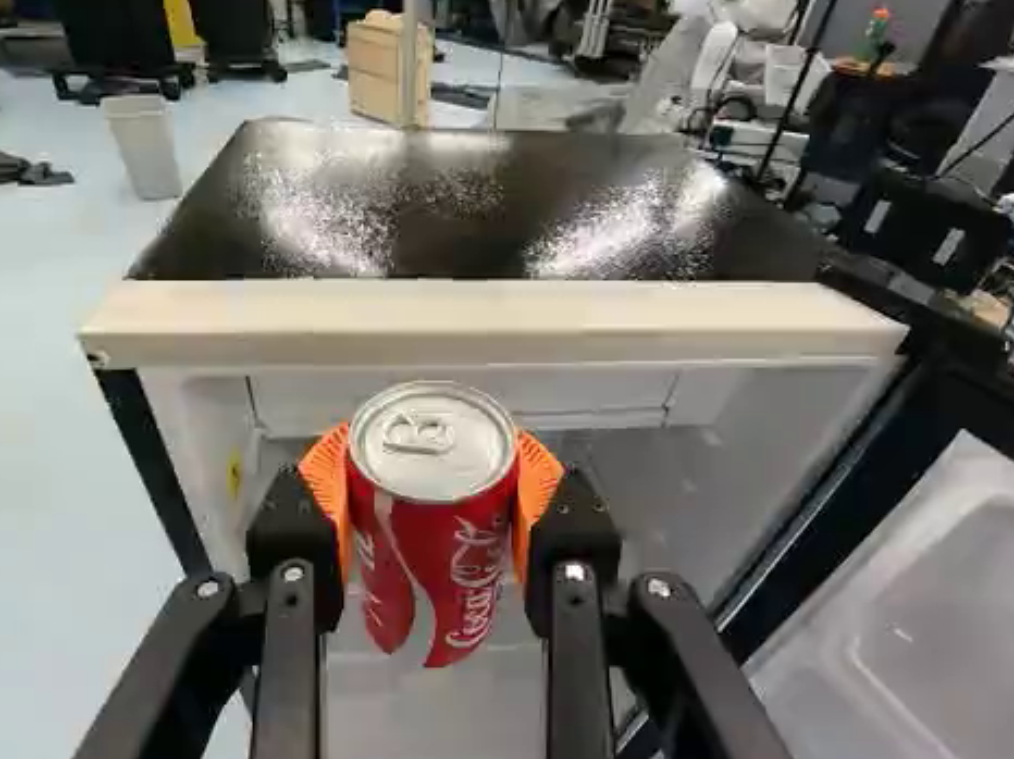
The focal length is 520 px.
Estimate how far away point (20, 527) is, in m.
1.029
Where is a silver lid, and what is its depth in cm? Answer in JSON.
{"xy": [434, 442], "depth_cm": 18.8}
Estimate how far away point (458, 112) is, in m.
3.978
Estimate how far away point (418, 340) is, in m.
0.262
